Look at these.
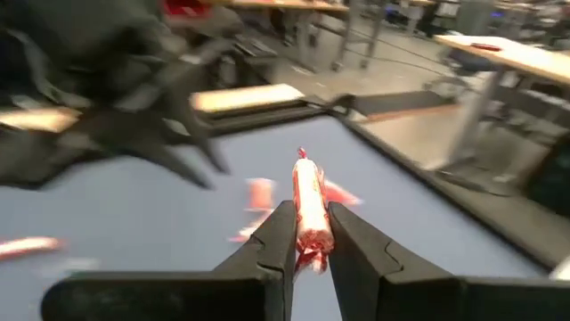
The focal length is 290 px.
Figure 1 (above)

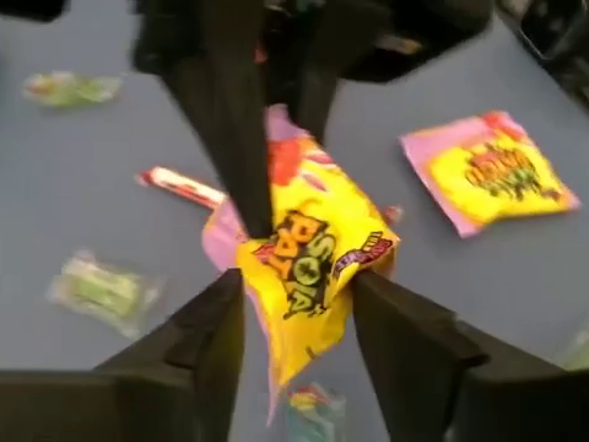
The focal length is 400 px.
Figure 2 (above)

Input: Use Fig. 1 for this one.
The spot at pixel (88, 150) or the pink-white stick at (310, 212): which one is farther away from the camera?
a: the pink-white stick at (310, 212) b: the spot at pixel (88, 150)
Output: b
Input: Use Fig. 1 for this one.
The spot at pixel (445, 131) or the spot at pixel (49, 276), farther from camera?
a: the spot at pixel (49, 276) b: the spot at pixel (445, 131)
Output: b
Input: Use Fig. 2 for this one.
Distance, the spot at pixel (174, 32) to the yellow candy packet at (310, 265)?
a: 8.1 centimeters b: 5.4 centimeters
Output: a
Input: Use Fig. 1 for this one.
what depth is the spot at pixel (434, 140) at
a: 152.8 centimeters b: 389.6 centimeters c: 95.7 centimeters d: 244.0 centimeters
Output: d
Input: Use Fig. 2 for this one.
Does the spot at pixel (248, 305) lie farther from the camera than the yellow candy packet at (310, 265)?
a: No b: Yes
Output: b
